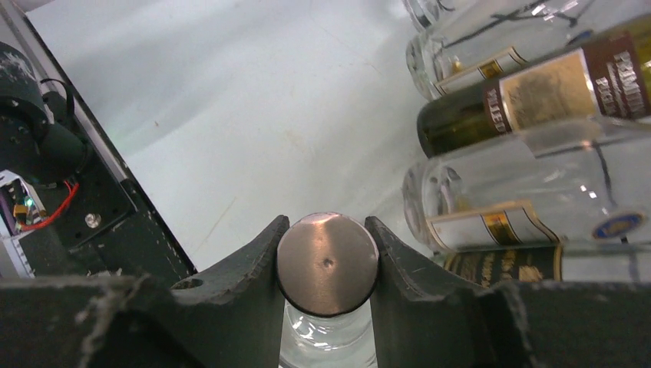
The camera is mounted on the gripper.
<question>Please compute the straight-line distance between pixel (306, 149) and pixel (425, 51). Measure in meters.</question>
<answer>0.167 m</answer>
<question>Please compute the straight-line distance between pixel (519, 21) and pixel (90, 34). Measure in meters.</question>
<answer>0.518 m</answer>
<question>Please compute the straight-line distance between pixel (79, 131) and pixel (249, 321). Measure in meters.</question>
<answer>0.412 m</answer>
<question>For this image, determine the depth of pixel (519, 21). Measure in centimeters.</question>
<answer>29.5 cm</answer>
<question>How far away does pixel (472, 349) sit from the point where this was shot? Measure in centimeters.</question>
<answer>4.2 cm</answer>
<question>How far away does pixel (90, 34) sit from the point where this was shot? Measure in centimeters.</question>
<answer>44.1 cm</answer>
